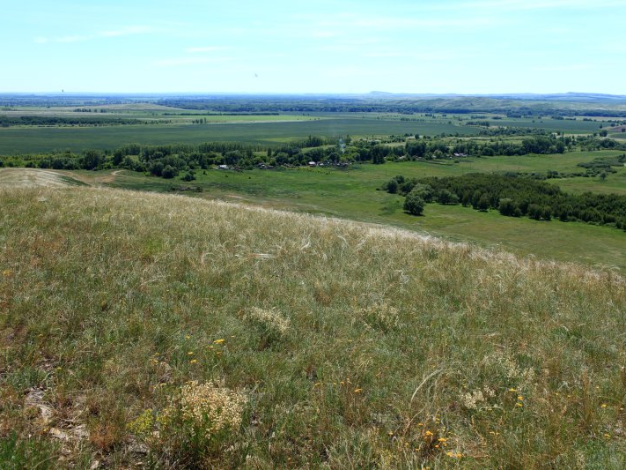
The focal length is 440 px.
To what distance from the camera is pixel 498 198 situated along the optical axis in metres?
69.6

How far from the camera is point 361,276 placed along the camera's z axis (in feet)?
27.9

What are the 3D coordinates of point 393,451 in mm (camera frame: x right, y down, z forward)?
(701, 1895, 3822)

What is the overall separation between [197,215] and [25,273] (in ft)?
19.0

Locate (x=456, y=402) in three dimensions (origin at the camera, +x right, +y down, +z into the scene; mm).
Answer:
(1534, 1788, 4657)

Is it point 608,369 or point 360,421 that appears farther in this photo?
point 608,369

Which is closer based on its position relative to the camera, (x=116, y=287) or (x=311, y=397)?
(x=311, y=397)

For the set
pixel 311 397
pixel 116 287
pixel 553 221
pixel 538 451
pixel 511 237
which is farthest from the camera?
pixel 553 221

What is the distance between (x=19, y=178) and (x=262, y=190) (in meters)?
37.3

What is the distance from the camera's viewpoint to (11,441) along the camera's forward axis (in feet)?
11.8

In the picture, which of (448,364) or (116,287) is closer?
(448,364)

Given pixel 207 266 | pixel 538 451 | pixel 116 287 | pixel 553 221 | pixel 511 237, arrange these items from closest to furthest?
1. pixel 538 451
2. pixel 116 287
3. pixel 207 266
4. pixel 511 237
5. pixel 553 221

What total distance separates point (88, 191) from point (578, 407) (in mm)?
18131

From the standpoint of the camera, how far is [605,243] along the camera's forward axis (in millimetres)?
48476

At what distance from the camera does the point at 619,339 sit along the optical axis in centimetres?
617

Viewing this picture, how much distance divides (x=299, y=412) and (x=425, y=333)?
8.22ft

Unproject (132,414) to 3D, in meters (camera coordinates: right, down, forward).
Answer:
(-1.73, 1.72, 4.23)

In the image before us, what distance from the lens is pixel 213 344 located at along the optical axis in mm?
5523

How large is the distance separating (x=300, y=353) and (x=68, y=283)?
3.84m

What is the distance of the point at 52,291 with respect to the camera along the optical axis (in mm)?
6426

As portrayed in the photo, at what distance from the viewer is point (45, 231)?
9014 mm

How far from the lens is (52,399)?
171 inches

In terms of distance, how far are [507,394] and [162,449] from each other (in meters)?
3.52
